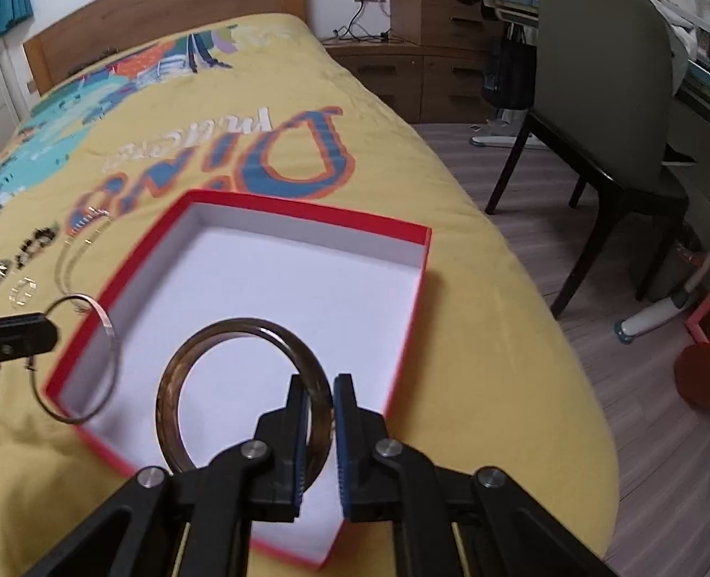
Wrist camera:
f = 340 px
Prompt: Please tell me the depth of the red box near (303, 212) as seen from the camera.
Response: 238 millimeters

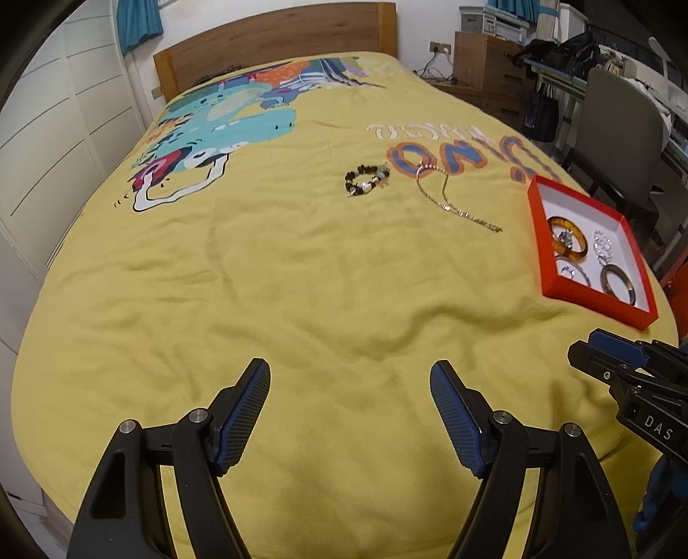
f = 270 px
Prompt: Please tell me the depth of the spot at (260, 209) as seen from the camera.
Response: 326 millimeters

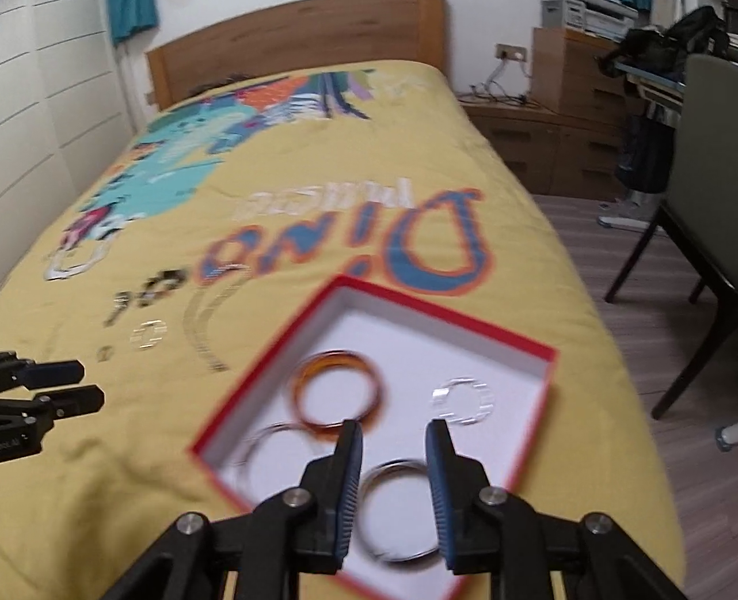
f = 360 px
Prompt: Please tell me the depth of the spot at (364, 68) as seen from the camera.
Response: 1225 millimeters

